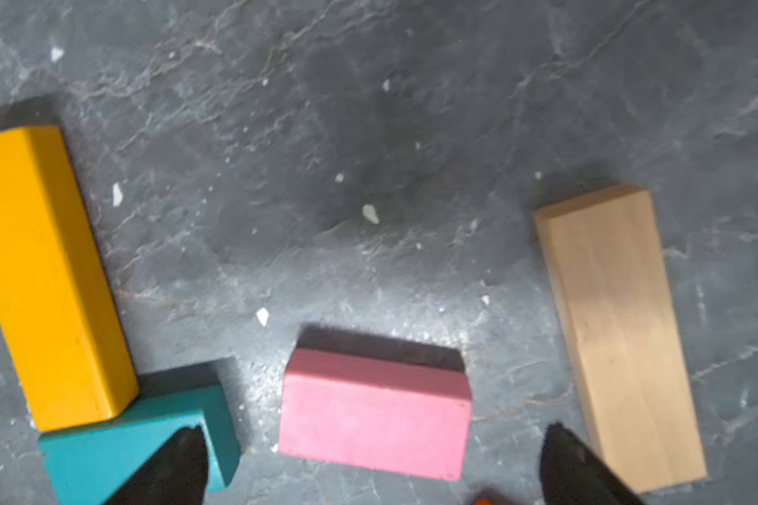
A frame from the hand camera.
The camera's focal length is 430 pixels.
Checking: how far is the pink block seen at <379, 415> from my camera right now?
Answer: about 139 mm
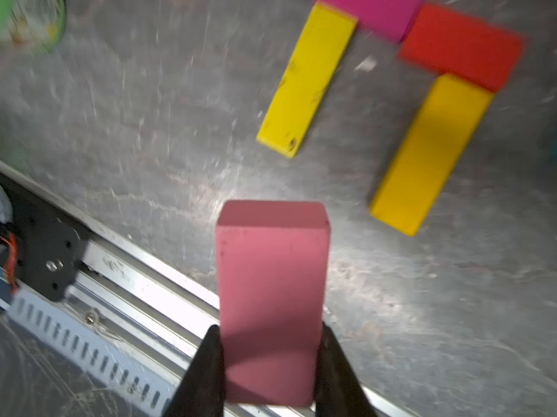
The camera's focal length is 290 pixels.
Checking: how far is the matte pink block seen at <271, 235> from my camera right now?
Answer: about 72 mm
